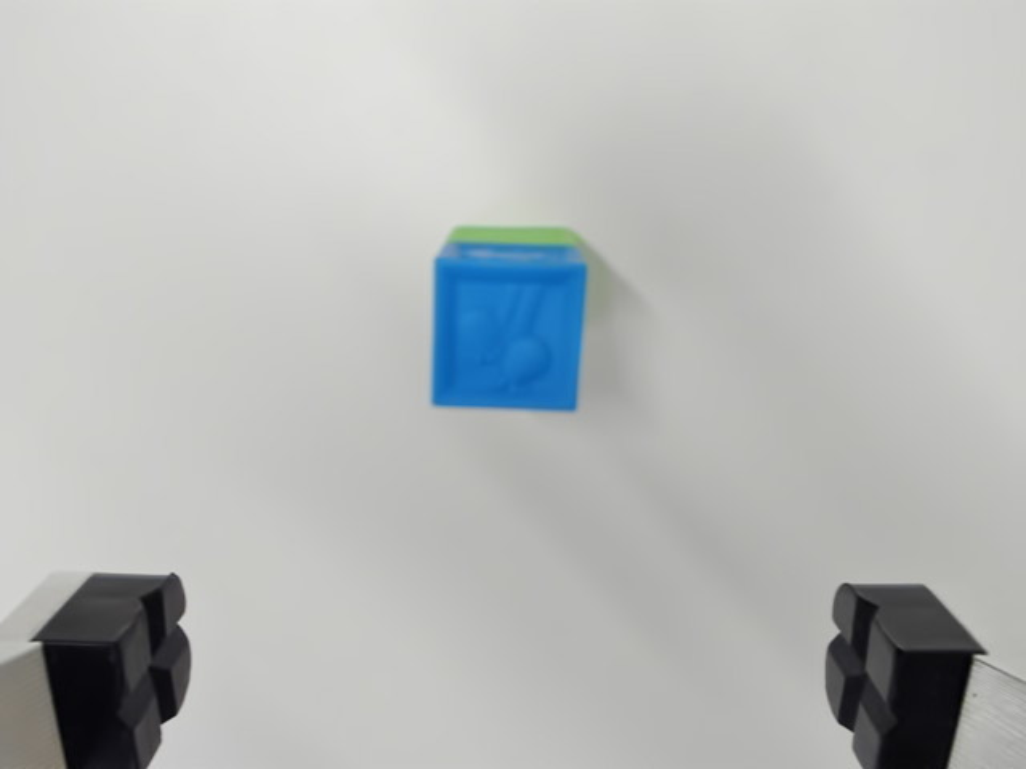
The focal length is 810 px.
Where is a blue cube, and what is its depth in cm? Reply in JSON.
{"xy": [510, 284], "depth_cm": 28.4}
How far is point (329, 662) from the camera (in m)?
0.441
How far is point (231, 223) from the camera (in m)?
0.377
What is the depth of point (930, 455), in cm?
41.2
